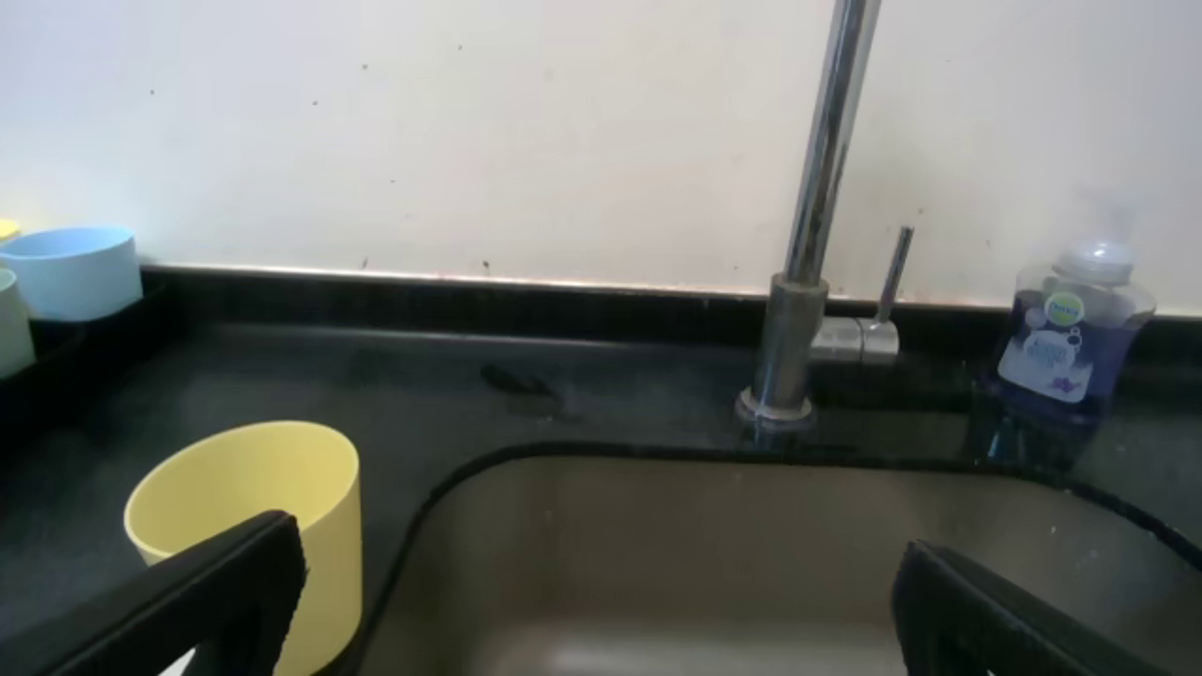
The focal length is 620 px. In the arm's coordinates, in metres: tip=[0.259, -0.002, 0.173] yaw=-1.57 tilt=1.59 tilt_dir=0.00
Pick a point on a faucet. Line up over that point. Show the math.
Faucet: pixel (808, 337)
Spot straight below the gripper: below the image
Error right in the image ≈ 0.133 m
Error up in the image ≈ 0.290 m
Image right, in the arm's axes = (cos(yaw), sin(yaw)) = (cos(-1.57), sin(-1.57)) = (0.001, -1.000)
Image up, in the arm's axes = (-sin(yaw), cos(yaw)) = (1.000, 0.001)
Move = error right × image right + error up × image up = 0.133 × (0.001, -1.000) + 0.290 × (1.000, 0.001) = (0.290, -0.133) m
Target = tip + move = (0.259, -0.002) + (0.290, -0.133) = (0.549, -0.135) m
Length of the move = √(0.290² + (-0.133)²) = 0.319 m
Already lined up (within 0.02 m)? 0.319 ≥ 0.02, so no
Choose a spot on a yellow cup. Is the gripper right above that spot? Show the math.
Yellow cup: pixel (269, 466)
Spot straight below the gripper: below the image
Error right in the image ≈ -0.145 m
Error up in the image ≈ 0.139 m
Image right, in the arm's axes = (cos(yaw), sin(yaw)) = (cos(-1.57), sin(-1.57)) = (0.001, -1.000)
Image up, in the arm's axes = (-sin(yaw), cos(yaw)) = (1.000, 0.001)
Move = error right × image right + error up × image up = -0.145 × (0.001, -1.000) + 0.139 × (1.000, 0.001) = (0.139, 0.145) m
Target = tip + move = (0.259, -0.002) + (0.139, 0.145) = (0.398, 0.143) m
Length of the move = √(0.139² + 0.145²) = 0.201 m
Lined up (within 0.02 m)? 0.201 ≥ 0.02, so no
